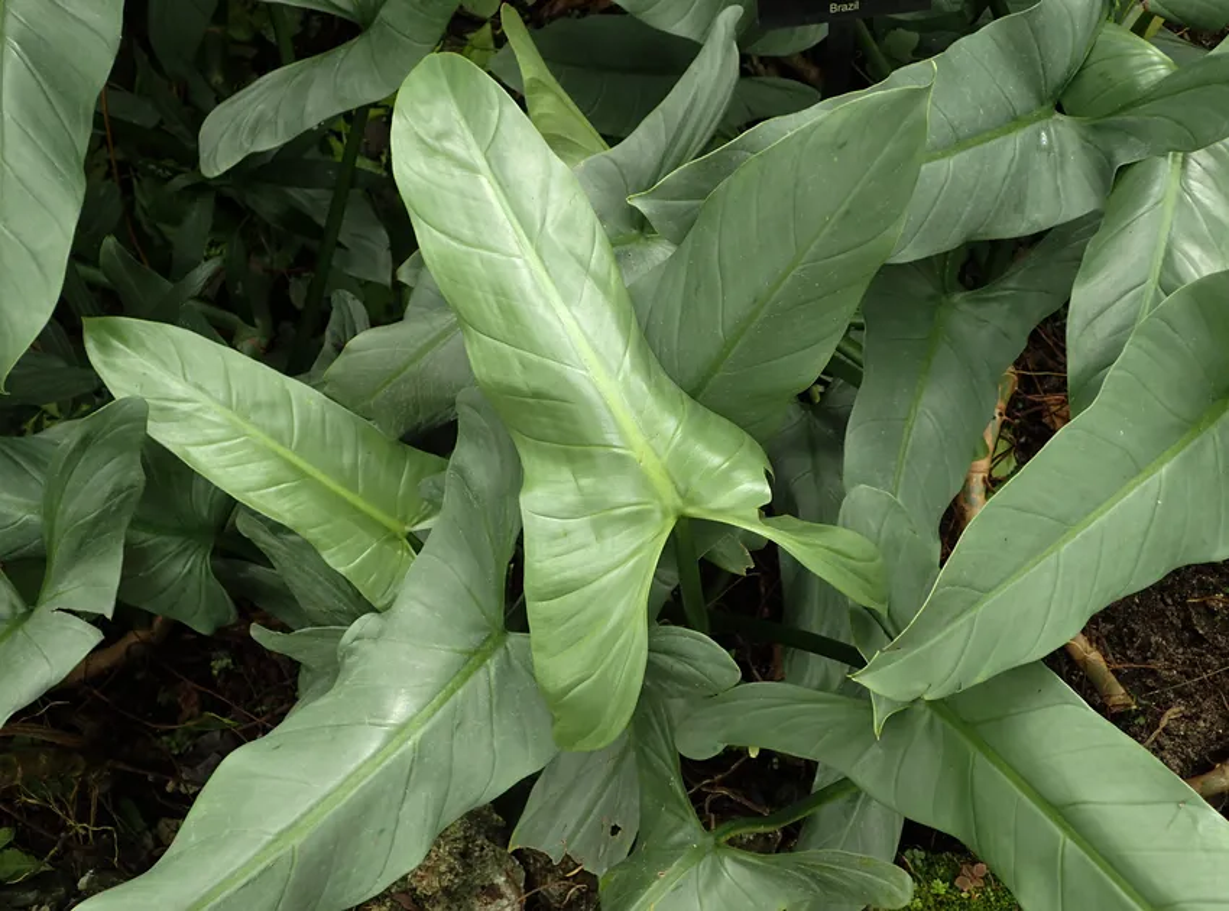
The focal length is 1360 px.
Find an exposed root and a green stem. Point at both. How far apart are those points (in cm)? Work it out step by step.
Exposed root: pixel (986, 462), depth ≈ 99.3 cm
Green stem: pixel (328, 243), depth ≈ 100.1 cm
Difference across the image ≈ 50.7 cm
Depth difference = 100.1 − 99.3 = 0.8 cm
Straight-line distance = √(difference across the image² + depth difference²) = √(50.7² + 0.8²) = 50.7 cm
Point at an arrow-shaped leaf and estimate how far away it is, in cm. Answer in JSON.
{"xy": [579, 396], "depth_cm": 67.0}
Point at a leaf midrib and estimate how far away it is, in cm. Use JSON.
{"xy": [577, 333], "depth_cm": 67.4}
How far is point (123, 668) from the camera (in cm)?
105.1
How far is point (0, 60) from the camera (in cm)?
72.5
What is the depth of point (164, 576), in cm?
85.9
